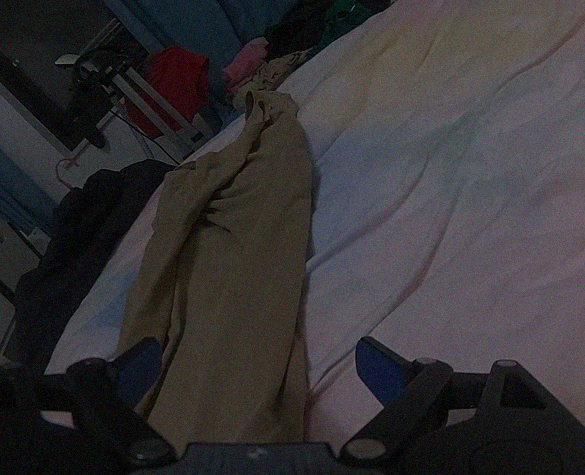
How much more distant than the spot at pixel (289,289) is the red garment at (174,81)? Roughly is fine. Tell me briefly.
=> 93 cm behind.
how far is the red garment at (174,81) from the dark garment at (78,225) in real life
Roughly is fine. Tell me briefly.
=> 84 cm
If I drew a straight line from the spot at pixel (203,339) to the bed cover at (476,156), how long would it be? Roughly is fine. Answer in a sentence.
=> I'd say 31 cm.
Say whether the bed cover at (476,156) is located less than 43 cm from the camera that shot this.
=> yes
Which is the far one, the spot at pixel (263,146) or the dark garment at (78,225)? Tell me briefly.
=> Looks like the dark garment at (78,225).
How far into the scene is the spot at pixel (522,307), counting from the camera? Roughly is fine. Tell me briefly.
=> Close to 18 cm.
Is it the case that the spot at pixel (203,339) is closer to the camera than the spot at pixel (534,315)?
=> no
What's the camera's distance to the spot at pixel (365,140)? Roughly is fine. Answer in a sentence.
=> It's 41 cm away.
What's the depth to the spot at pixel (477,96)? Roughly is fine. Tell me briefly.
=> About 34 cm.
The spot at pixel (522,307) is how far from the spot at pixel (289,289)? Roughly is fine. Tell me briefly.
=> ~19 cm
